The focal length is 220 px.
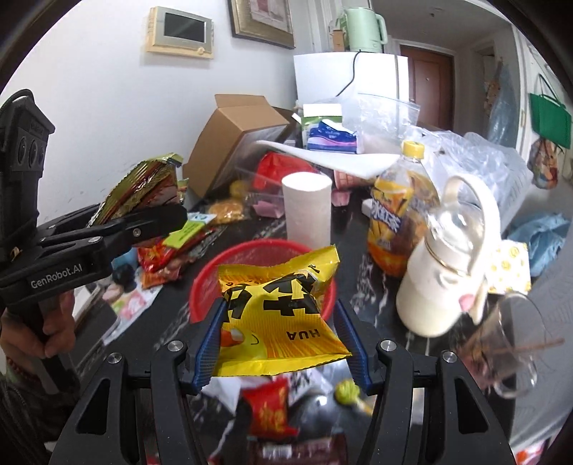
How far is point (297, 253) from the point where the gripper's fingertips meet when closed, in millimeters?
184

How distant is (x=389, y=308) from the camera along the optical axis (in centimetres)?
27.2

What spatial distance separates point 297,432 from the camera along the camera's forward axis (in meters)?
0.156

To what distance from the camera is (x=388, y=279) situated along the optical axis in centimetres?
31.3

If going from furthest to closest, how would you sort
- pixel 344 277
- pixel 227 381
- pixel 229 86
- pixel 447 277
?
pixel 229 86 → pixel 344 277 → pixel 227 381 → pixel 447 277

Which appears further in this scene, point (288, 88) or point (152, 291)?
point (288, 88)

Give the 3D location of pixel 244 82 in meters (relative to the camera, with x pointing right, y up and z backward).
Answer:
(-0.134, 0.580, -0.627)

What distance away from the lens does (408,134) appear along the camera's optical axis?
0.469m

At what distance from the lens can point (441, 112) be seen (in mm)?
2271

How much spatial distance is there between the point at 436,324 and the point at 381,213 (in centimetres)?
16.9

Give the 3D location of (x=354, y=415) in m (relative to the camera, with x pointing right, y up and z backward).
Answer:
(0.076, -0.181, -0.171)

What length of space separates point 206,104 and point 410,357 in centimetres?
69.8

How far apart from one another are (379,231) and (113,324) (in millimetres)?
452

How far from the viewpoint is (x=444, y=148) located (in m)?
0.516

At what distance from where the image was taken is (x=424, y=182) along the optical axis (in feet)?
0.750

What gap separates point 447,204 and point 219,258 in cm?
29.7

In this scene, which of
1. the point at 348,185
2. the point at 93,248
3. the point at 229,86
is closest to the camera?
the point at 93,248

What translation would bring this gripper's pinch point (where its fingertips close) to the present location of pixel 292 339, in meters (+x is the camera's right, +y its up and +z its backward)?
(0.004, -0.007, 0.034)

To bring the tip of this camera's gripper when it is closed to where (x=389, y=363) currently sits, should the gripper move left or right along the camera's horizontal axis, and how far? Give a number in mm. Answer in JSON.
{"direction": "right", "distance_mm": 38}

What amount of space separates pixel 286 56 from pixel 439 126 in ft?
10.159

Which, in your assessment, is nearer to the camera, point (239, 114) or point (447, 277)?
point (447, 277)

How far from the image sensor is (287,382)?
0.602 ft

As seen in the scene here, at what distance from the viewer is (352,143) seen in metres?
0.487

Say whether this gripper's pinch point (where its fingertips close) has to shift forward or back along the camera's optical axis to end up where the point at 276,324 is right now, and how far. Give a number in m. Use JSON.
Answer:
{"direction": "back", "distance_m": 0.032}

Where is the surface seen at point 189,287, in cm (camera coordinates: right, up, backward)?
(-15.4, -7.2, -34.2)

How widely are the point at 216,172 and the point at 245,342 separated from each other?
0.452 m

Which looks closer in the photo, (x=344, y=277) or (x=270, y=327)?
(x=270, y=327)
